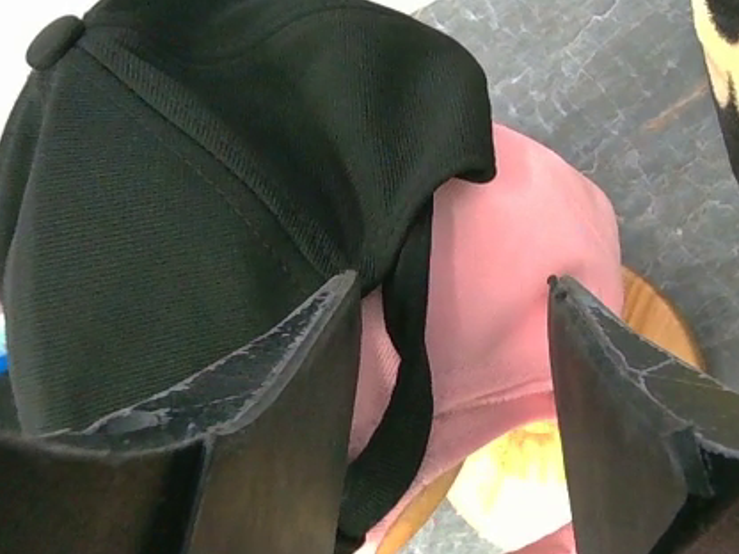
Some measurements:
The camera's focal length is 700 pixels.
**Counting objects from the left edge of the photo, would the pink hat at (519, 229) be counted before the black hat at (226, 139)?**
no

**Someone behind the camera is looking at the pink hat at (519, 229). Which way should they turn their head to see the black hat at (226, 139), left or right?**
left

